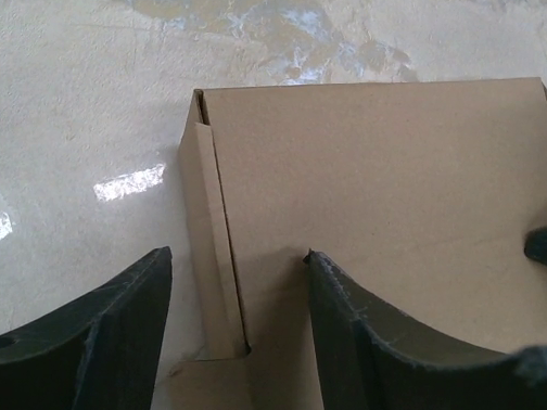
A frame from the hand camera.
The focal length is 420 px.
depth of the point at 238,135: 15 centimetres.
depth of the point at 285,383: 14 centimetres.
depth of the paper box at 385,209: 16 centimetres.
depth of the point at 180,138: 19 centimetres.
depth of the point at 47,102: 18 centimetres.
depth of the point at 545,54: 29 centimetres.
